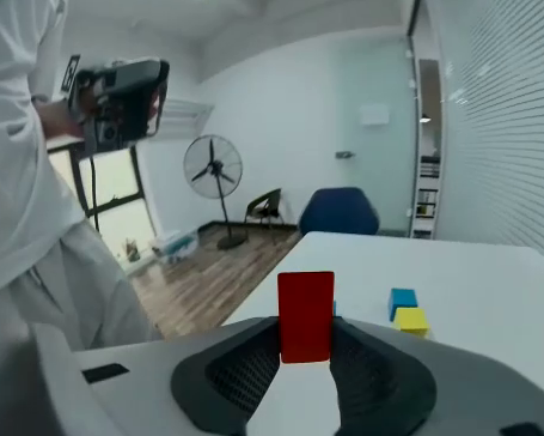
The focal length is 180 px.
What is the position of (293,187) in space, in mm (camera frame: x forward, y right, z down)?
(2276, 267, -390)

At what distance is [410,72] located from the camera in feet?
3.781

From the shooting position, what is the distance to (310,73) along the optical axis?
1702mm

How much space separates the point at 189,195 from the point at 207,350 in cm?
344.3

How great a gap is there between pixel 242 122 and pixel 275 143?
0.626 m

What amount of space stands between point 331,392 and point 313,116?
219.2cm

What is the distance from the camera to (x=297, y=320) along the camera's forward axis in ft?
0.310

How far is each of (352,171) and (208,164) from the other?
1.833 m

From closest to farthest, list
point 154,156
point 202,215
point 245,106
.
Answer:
point 245,106
point 154,156
point 202,215

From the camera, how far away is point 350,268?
291 mm

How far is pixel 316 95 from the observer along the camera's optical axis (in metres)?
1.748

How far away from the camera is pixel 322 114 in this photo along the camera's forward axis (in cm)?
178.1

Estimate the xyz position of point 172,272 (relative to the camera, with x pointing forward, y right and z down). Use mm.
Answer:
(2129, -1256, 656)

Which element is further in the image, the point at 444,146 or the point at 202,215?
the point at 202,215

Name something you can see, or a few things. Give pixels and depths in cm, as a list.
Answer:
- yellow block (409, 320): 13.4 cm
- red block (307, 314): 9.3 cm

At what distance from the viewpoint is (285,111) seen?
2.016 m

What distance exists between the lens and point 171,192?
289.7 centimetres

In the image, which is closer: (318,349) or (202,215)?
(318,349)
